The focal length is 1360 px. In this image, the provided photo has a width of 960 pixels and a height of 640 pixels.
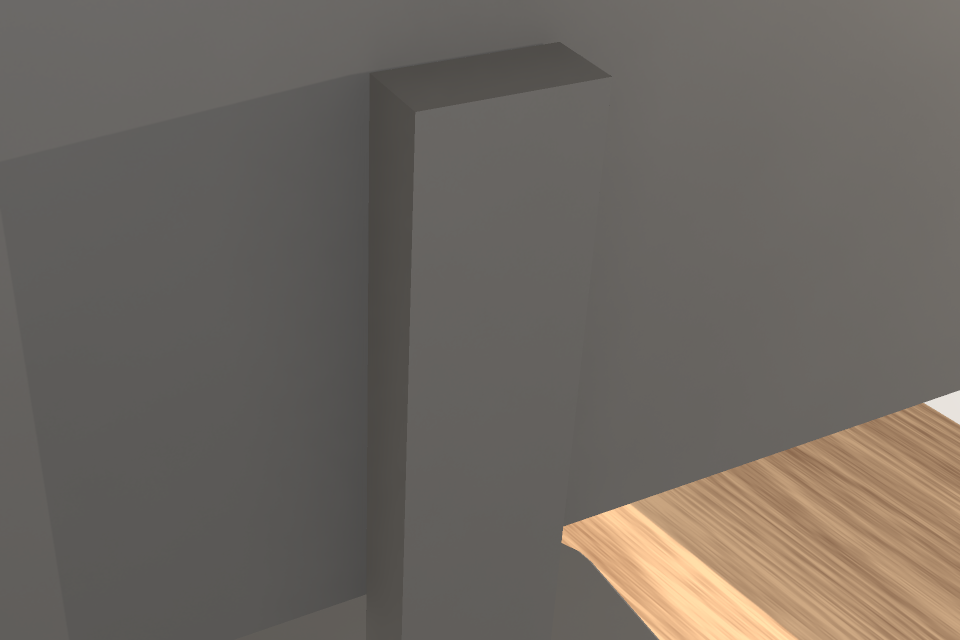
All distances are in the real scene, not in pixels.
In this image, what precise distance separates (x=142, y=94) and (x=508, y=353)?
0.12m

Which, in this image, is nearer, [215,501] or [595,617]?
[215,501]

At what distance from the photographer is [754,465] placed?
66.3 centimetres

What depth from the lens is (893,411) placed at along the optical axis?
52.8 cm

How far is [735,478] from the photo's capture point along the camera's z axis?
0.65 meters

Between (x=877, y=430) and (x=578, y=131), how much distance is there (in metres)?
0.40

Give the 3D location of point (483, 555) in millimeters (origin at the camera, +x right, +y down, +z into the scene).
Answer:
(1, 71, 409)

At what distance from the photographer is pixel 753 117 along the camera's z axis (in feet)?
1.35

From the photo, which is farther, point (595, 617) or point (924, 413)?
point (924, 413)

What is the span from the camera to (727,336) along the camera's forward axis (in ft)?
1.50

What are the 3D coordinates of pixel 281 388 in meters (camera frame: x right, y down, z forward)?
(-0.054, 0.019, 0.373)

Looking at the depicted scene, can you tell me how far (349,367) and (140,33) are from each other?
0.383 ft

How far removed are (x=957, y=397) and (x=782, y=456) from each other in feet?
1.28

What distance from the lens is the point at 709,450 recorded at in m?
0.48

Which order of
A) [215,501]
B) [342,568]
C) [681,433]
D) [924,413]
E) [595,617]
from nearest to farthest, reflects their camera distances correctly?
1. [215,501]
2. [342,568]
3. [681,433]
4. [595,617]
5. [924,413]

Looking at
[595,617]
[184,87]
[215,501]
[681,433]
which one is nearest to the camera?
[184,87]

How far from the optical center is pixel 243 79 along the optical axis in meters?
0.32

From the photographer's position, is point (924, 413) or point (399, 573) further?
point (924, 413)

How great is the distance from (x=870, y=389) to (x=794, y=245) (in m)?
0.09

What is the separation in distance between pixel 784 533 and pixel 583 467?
0.20m

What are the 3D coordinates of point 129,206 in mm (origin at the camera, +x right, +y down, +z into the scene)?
(-83, -27, 323)

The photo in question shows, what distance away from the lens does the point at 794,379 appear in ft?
1.60

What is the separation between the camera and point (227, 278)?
347 millimetres
